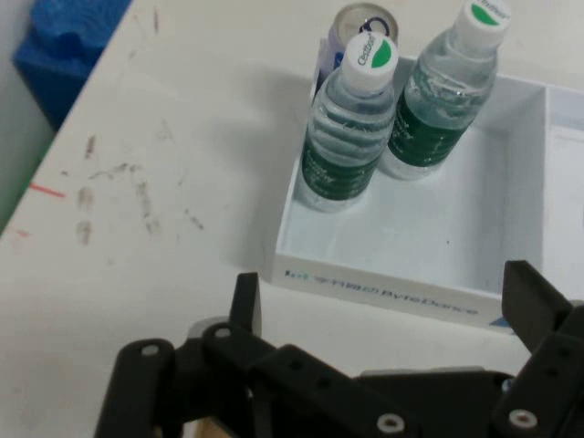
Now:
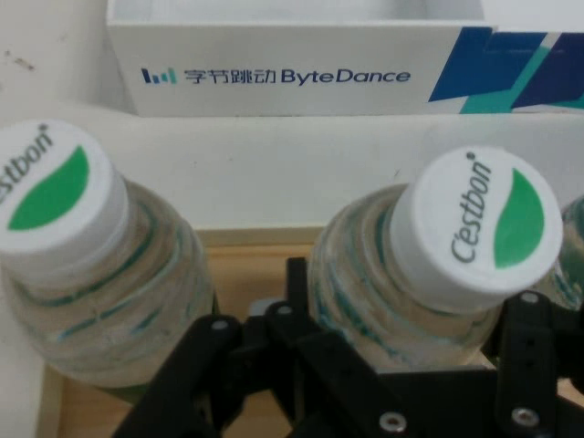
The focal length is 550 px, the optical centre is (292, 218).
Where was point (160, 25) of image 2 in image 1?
[309, 260]
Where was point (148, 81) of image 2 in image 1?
[287, 275]
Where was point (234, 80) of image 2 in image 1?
[347, 287]
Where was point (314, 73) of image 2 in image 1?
[406, 296]
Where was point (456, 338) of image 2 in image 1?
out of view
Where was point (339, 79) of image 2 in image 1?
[424, 303]
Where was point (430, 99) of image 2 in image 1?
[490, 324]
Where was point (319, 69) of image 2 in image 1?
[410, 296]
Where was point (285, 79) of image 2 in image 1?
[384, 294]
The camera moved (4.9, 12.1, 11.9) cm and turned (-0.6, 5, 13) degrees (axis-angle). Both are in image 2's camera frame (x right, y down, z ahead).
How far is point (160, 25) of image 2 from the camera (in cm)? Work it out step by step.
Match in image 1: (309, 260)
Lens distortion: small
With the camera's turn undone = (309, 260) rotated by (0.6, -5, -13) degrees = (270, 255)
Parallax in y = 255 − 25 = 230 px
Pixels from centre = 255 − 218 = 37 px
Depth = (focal length × move down − pixels from centre × move ahead) ÷ parallax = (550 × 12.1 − 37 × 11.9) ÷ 230 = (6655 − 440.3) ÷ 230 = 6214.7 ÷ 230 = 27.0 cm
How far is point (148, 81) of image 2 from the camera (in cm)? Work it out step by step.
Match in image 1: (287, 275)
Lens distortion: small
With the camera's turn undone = (287, 275) rotated by (0.6, -5, -13) degrees = (252, 275)
Parallax in y = 275 − 81 = 194 px
Pixels from centre = 275 − 218 = 57 px
Depth = (focal length × move down − pixels from centre × move ahead) ÷ parallax = (550 × 12.1 − 57 × 11.9) ÷ 194 = (6655 − 678.3) ÷ 194 = 5976.7 ÷ 194 = 30.8 cm
